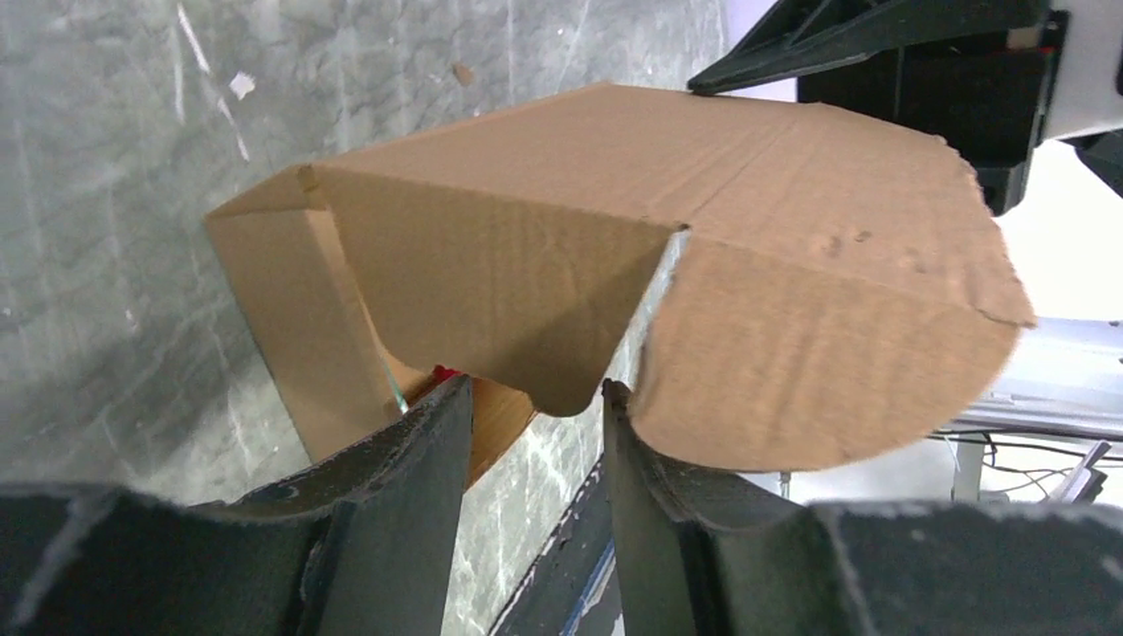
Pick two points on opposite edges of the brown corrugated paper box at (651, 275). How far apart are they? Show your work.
Real span ~ 18.3 cm
Opposite edges: (218, 252), (1024, 296)
Span in pixels = sqrt((1024 - 218)**2 + (296 - 252)**2) = 807 px
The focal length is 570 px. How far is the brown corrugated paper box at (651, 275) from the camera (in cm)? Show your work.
Distance = focal length * real span / span in pixels = 570 * 18.3 / 807 = 12.9 cm
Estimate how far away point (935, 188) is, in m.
0.140
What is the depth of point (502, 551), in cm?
28.6
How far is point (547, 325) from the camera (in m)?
0.124
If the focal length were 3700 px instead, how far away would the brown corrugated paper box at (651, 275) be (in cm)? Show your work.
Distance = focal length * real span / span in pixels = 3700 * 18.3 / 807 = 83.9 cm
